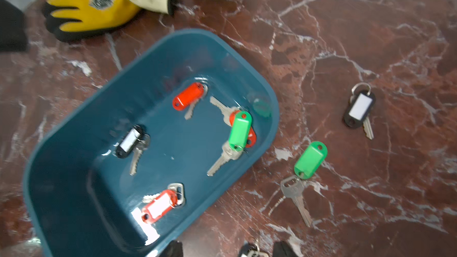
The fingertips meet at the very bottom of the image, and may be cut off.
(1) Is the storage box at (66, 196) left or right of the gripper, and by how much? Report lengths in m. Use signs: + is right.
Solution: -0.181
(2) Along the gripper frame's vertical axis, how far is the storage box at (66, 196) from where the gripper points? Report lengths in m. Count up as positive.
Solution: -0.043
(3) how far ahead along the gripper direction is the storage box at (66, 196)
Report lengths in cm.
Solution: 8.7
